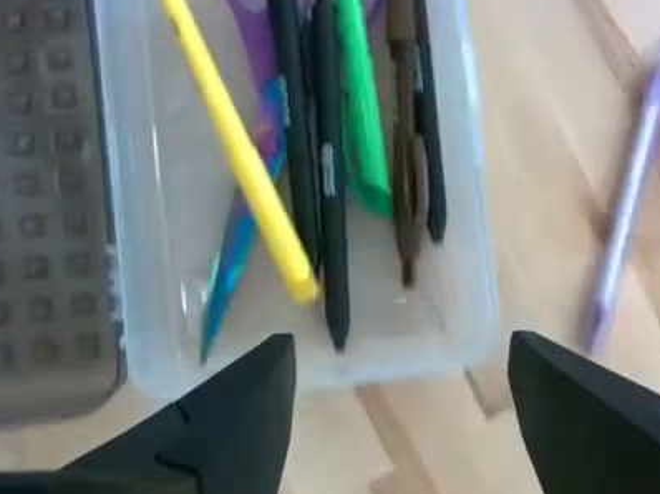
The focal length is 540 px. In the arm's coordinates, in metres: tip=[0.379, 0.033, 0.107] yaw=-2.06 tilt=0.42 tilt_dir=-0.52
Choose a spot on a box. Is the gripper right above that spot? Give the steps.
Box: pixel (413, 330)
Spot straight below the gripper: (384, 333)
Error right in the image ≈ 0.012 m
Error up in the image ≈ 0.002 m
Image right, in the arm's axes = (cos(yaw), sin(yaw)) = (cos(-2.06), sin(-2.06)) = (-0.470, -0.883)
Image up, in the arm's axes = (-sin(yaw), cos(yaw)) = (0.883, -0.470)
Move = error right × image right + error up × image up = 0.012 × (-0.470, -0.883) + 0.002 × (0.883, -0.470) = (-0.004, -0.012) m
Goal = tip + move = (0.379, 0.033) + (-0.004, -0.012) = (0.375, 0.021) m
Distance to move = √((-0.004)² + (-0.012)²) = 0.013 m
Lined up (within 0.02 m)? 0.013 < 0.02, so yes
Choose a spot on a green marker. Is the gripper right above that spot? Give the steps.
Green marker: pixel (362, 106)
Spot straight below the gripper: (384, 333)
Error right in the image ≈ -0.010 m
Error up in the image ≈ 0.092 m
Image right, in the arm's axes = (cos(yaw), sin(yaw)) = (cos(-2.06), sin(-2.06)) = (-0.470, -0.883)
Image up, in the arm's axes = (-sin(yaw), cos(yaw)) = (0.883, -0.470)
Move = error right × image right + error up × image up = -0.010 × (-0.470, -0.883) + 0.092 × (0.883, -0.470) = (0.086, -0.034) m
Goal = tip + move = (0.379, 0.033) + (0.086, -0.034) = (0.465, -0.001) m
Distance to move = √(0.086² + (-0.034)²) = 0.092 m
Lined up (within 0.02 m)? 0.092 ≥ 0.02, so no
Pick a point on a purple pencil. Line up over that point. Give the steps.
Purple pencil: pixel (627, 189)
Spot straight below the gripper: (384, 333)
Error right in the image ≈ 0.108 m
Error up in the image ≈ 0.064 m
Image right, in the arm's axes = (cos(yaw), sin(yaw)) = (cos(-2.06), sin(-2.06)) = (-0.470, -0.883)
Image up, in the arm's axes = (-sin(yaw), cos(yaw)) = (0.883, -0.470)
Move = error right × image right + error up × image up = 0.108 × (-0.470, -0.883) + 0.064 × (0.883, -0.470) = (0.006, -0.125) m
Goal = tip + move = (0.379, 0.033) + (0.006, -0.125) = (0.385, -0.092) m
Distance to move = √(0.006² + (-0.125)²) = 0.125 m
Lined up already (within 0.02 m)? 0.125 ≥ 0.02, so no
